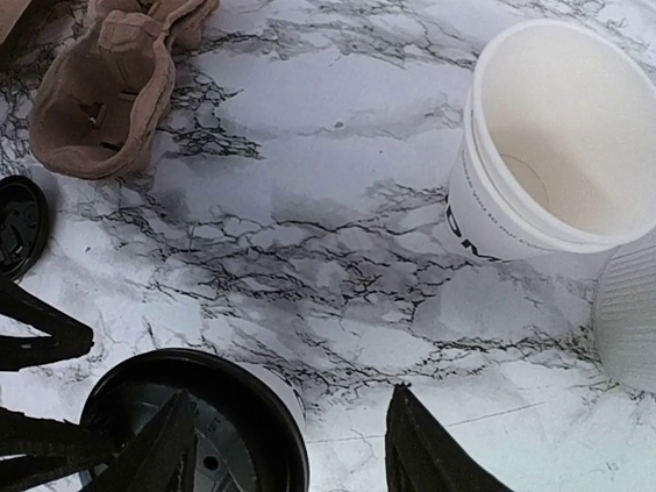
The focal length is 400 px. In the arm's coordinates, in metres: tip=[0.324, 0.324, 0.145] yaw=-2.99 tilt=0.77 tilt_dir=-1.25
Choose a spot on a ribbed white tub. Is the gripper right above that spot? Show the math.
Ribbed white tub: pixel (629, 277)
Going straight down, the gripper lands at: (327, 367)
Gap right in the image: about 0.180 m
Gap up in the image: about 0.032 m
Image right, in the arm's axes = (cos(yaw), sin(yaw)) = (cos(-2.99), sin(-2.99)) = (-0.989, -0.151)
Image up, in the arm's axes = (-sin(yaw), cos(yaw)) = (0.151, -0.989)
Move = gap right * image right + gap up * image up = 0.180 * (-0.989, -0.151) + 0.032 * (0.151, -0.989) = (-0.173, -0.059) m
Goal = tip + move = (0.324, 0.324) + (-0.173, -0.059) = (0.151, 0.265) m
Distance to move = sqrt((-0.173)^2 + (-0.059)^2) = 0.183 m
Lined up (within 0.02 m)? 0.183 >= 0.02, so no
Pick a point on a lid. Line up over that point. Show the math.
Lid: pixel (9, 229)
Going straight down, the gripper lands at: (327, 367)
Gap right in the image: about -0.258 m
Gap up in the image: about 0.093 m
Image right, in the arm's axes = (cos(yaw), sin(yaw)) = (cos(-2.99), sin(-2.99)) = (-0.989, -0.151)
Image up, in the arm's axes = (-sin(yaw), cos(yaw)) = (0.151, -0.989)
Move = gap right * image right + gap up * image up = -0.258 * (-0.989, -0.151) + 0.093 * (0.151, -0.989) = (0.269, -0.053) m
Goal = tip + move = (0.324, 0.324) + (0.269, -0.053) = (0.593, 0.271) m
Distance to move = sqrt(0.269^2 + (-0.053)^2) = 0.274 m
Lined up already (within 0.02 m)? 0.274 >= 0.02, so no
